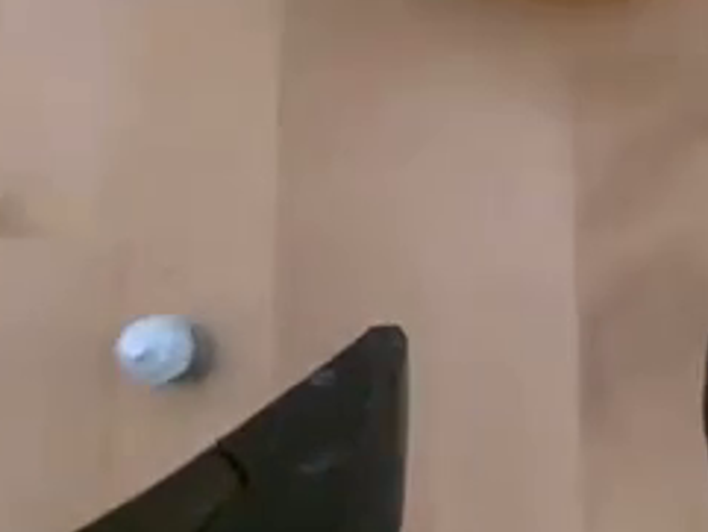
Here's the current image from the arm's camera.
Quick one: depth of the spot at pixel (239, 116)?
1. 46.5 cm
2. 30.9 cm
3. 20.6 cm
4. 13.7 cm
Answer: 2.
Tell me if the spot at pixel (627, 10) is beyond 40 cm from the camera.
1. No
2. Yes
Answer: 1.
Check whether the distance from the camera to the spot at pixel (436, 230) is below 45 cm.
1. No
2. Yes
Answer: 2.
